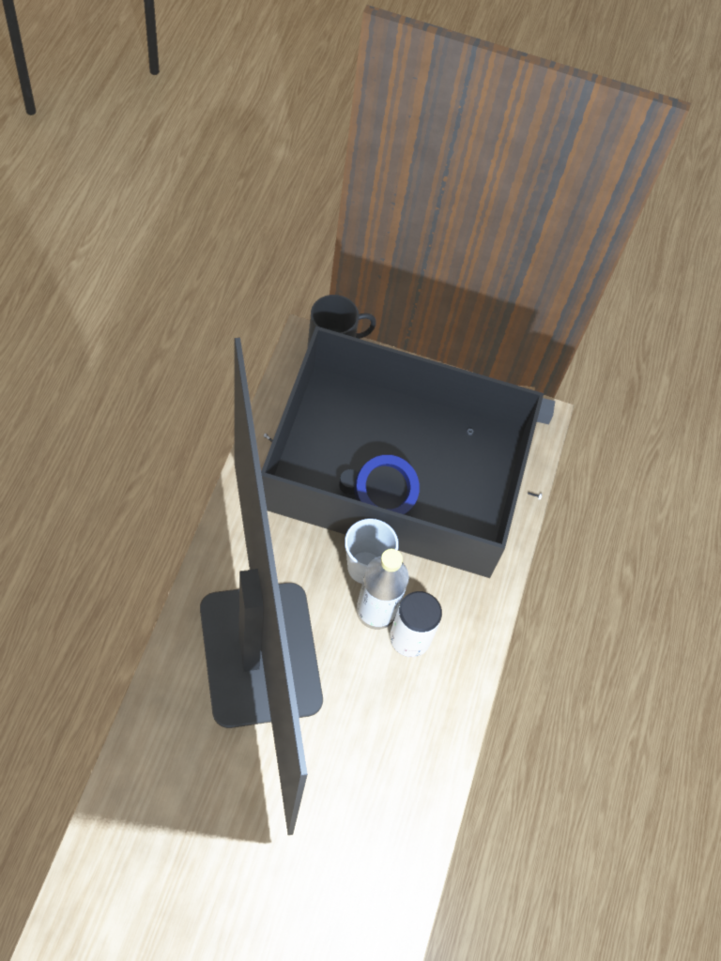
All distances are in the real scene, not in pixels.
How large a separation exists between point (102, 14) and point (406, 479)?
7.348 feet

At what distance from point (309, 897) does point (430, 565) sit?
0.555 meters

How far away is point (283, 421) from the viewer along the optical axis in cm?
186.6

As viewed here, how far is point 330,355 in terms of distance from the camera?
200.8 centimetres

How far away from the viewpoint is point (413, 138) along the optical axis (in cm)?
213.6

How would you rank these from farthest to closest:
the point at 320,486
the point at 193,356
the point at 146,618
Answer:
the point at 193,356, the point at 146,618, the point at 320,486

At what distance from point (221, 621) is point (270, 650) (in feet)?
1.007

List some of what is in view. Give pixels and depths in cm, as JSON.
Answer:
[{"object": "cup", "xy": [367, 545], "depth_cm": 188.5}]

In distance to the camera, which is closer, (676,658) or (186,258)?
(676,658)

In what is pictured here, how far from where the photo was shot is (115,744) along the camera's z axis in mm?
1723

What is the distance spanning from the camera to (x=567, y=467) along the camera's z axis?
290.6cm

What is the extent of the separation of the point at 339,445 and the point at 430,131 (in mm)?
609

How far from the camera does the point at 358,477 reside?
1.904 m

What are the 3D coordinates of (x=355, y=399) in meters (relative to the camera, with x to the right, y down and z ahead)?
(-0.009, -0.143, 2.035)

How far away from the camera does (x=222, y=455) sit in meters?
2.828

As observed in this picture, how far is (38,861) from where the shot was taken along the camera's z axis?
7.743ft

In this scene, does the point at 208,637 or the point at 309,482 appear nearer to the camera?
the point at 208,637

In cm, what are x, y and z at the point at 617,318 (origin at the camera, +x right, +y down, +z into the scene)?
(69.5, -43.8, 313.5)
